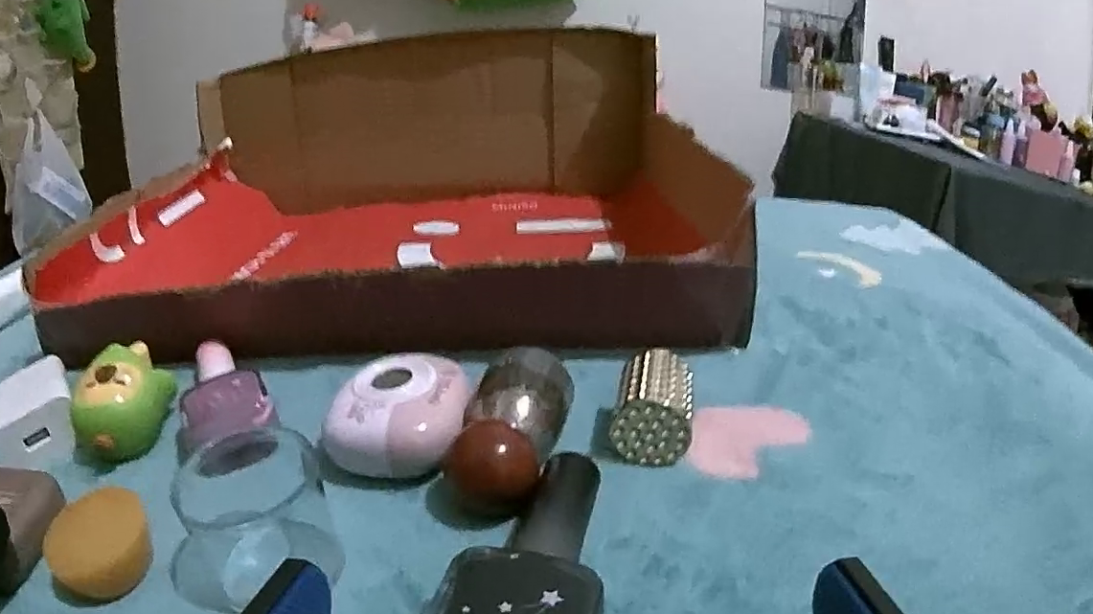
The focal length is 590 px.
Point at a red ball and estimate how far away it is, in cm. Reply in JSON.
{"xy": [492, 465], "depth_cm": 15.2}
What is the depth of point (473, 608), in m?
0.11
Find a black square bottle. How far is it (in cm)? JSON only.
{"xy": [516, 608], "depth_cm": 11.0}
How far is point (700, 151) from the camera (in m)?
0.27
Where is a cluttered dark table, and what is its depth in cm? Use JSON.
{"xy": [1000, 182], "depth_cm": 74.6}
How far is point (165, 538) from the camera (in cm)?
14.3
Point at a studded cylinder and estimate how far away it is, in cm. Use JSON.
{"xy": [650, 407], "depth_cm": 17.1}
